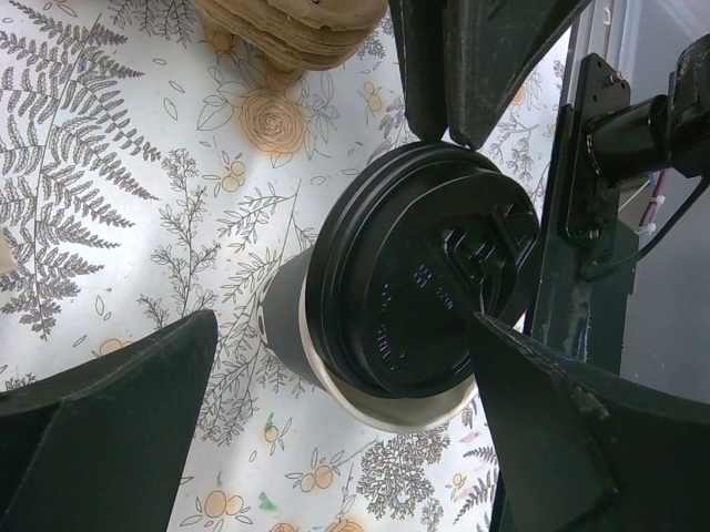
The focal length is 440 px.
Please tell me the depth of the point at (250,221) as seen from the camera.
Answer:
0.246 m
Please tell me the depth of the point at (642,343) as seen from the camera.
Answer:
0.420 m
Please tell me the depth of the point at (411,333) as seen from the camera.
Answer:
0.135 m
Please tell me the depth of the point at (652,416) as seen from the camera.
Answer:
0.063 m
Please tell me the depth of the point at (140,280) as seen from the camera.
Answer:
0.216 m
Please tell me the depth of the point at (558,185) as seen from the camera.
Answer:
0.380 m
